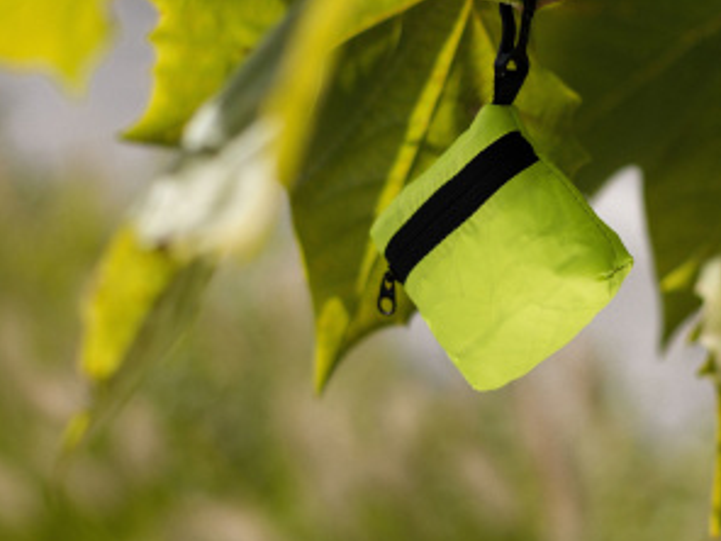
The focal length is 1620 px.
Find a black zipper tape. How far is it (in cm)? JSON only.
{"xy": [451, 208], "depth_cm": 53.8}
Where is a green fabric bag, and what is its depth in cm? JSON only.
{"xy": [498, 244], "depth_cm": 53.3}
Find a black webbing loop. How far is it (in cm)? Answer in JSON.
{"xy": [515, 47], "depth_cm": 57.6}
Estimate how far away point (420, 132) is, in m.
0.64
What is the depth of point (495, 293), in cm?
54.0
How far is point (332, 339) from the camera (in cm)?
66.4
